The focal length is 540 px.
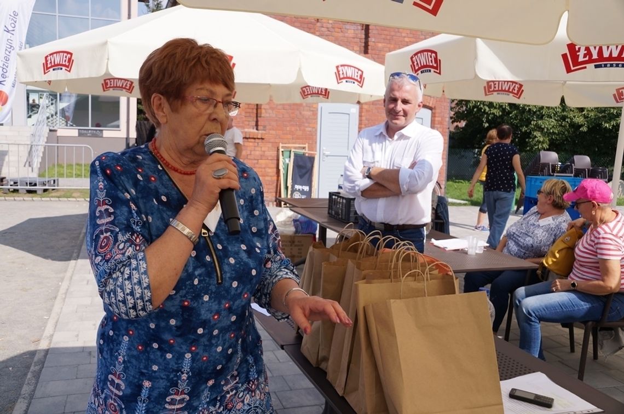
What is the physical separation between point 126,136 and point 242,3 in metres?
20.1

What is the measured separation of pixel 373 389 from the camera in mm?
1821

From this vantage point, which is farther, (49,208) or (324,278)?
(49,208)

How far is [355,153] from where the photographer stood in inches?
165

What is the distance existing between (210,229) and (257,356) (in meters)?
0.50

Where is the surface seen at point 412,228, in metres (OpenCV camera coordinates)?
(0.73, 0.16, 3.92)

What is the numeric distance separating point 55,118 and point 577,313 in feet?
69.2

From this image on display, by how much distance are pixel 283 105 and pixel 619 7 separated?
11713 mm

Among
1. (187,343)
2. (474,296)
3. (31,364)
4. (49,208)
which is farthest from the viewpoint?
(49,208)

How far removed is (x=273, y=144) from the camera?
13.9m

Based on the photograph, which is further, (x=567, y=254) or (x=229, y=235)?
(x=567, y=254)

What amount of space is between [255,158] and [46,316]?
872 centimetres

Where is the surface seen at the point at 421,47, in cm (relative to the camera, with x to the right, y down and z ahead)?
(121, -176, 591)

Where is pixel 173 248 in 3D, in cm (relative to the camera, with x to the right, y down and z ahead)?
(-34, 10, 131)

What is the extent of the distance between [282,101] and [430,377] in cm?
815

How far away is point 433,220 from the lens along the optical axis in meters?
7.09

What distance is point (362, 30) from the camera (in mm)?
14609

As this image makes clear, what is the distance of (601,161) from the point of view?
2577 cm

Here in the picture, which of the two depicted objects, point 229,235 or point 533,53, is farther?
point 533,53

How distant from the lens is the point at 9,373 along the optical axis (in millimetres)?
4156

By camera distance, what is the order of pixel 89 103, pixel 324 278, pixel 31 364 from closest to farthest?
pixel 324 278 → pixel 31 364 → pixel 89 103

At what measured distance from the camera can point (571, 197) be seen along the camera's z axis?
4.21m

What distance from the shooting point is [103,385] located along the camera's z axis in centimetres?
157
